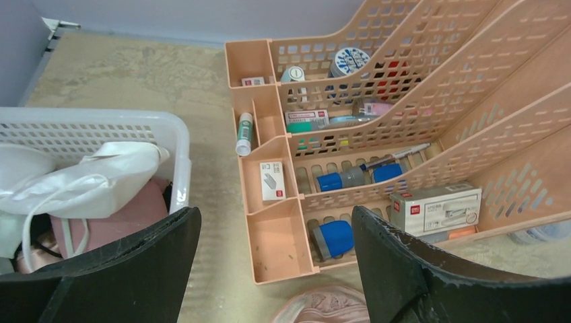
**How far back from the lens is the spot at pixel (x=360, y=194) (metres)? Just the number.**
0.372

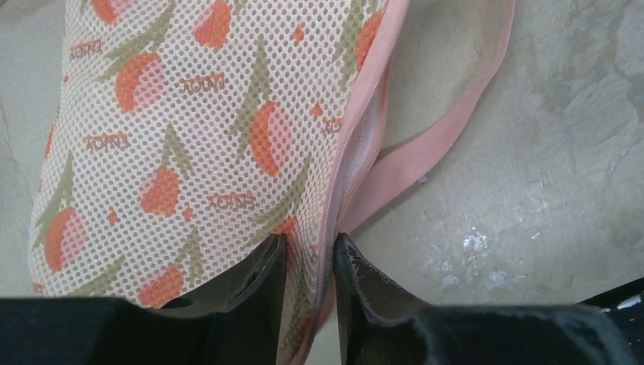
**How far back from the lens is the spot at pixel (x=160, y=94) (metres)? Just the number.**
0.148

